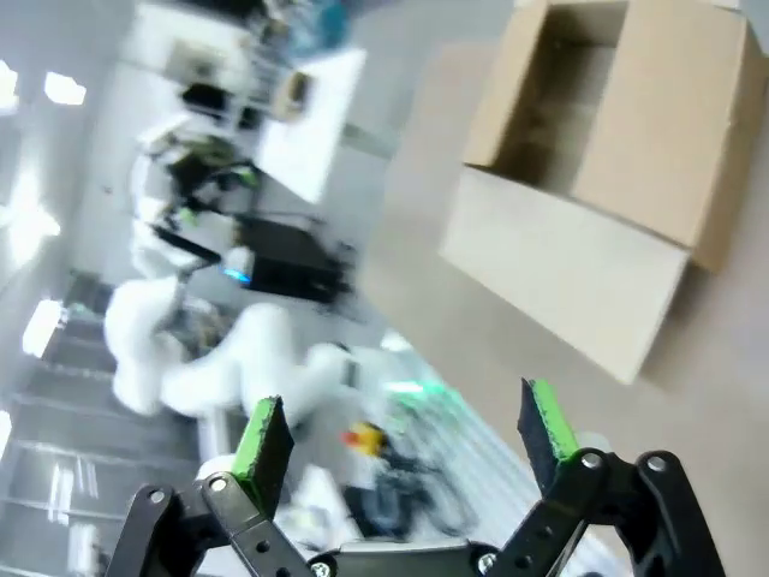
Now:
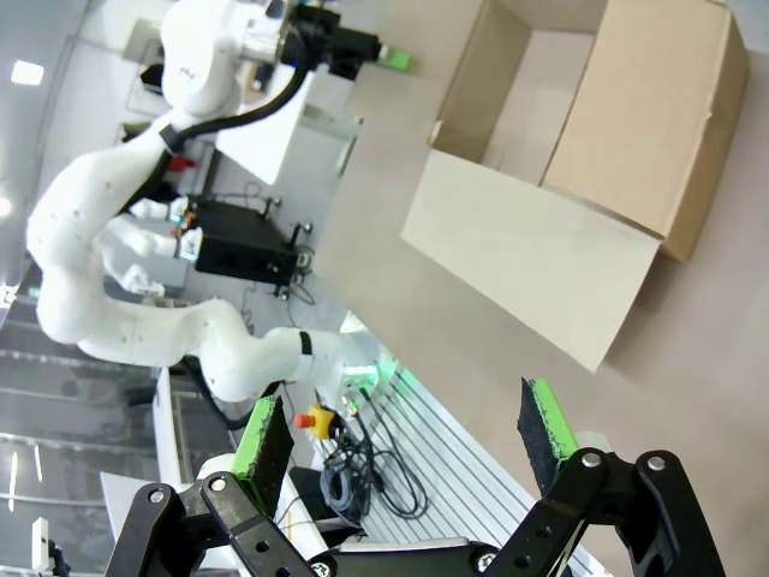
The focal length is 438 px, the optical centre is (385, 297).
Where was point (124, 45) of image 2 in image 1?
[164, 64]
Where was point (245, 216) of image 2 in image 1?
[289, 234]
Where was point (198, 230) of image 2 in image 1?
[243, 248]
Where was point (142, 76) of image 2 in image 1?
[183, 95]
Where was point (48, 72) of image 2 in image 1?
[89, 92]
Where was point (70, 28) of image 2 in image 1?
[110, 49]
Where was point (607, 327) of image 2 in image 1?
[637, 340]
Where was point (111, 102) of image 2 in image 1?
[151, 121]
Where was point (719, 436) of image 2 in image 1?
[749, 447]
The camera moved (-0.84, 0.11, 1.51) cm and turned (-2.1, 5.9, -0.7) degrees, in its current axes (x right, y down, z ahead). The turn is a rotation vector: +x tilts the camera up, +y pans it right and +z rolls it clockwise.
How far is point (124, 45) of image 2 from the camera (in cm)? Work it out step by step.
Same point in image 1: (164, 64)
Lens distortion: too large to triangulate
Estimated depth ≈ 367.8 cm
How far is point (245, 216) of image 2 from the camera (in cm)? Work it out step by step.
Same point in image 1: (289, 234)
Lens distortion: small
Corrected for the turn = (289, 234) rotated by (2.1, -5.9, 0.7) degrees = (241, 214)
Disparity in x = 241 - 245 = -4 px, too small to triangulate
Estimated depth ≈ 307.3 cm
